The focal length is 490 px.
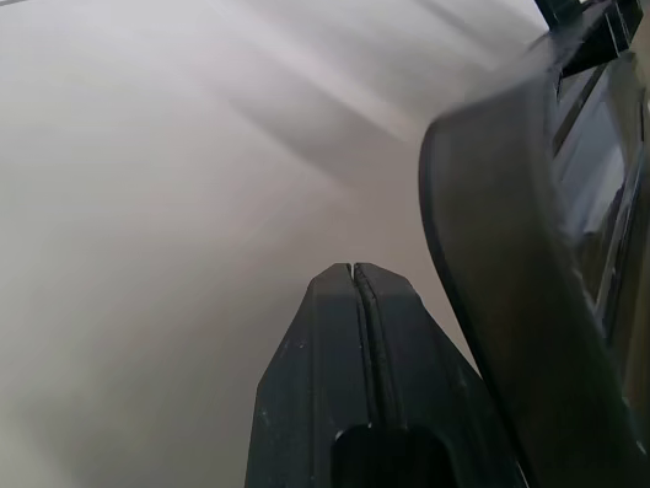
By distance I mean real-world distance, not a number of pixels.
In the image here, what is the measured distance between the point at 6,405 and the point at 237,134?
0.090m

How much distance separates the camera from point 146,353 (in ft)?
0.302

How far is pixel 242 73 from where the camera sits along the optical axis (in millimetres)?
159

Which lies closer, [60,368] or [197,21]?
[60,368]

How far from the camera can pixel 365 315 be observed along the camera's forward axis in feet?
0.235

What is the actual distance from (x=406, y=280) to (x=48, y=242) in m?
0.073

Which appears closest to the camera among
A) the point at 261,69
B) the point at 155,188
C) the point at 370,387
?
the point at 370,387

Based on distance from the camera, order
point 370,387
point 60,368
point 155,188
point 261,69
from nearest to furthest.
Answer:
point 370,387 < point 60,368 < point 155,188 < point 261,69

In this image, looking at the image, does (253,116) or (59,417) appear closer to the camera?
(59,417)

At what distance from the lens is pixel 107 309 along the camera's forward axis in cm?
9.5

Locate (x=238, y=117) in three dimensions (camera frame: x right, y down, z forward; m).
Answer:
(-0.026, -0.038, 0.145)

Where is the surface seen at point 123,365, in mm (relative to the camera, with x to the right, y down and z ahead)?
(-38, 23, 90)

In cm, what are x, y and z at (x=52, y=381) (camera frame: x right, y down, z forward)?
(-4.9, 2.5, 8.4)

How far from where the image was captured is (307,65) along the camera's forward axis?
0.576 ft

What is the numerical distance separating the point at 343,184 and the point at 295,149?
1.8cm

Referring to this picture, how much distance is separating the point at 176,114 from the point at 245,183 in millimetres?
30

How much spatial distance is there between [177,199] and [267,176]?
2.8cm

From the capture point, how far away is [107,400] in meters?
0.085

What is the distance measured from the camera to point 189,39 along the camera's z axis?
159mm

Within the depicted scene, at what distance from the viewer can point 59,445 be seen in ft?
0.259

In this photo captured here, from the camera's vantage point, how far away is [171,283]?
103 millimetres

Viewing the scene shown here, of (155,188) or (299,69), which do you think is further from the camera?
(299,69)

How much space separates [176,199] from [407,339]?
7.3cm
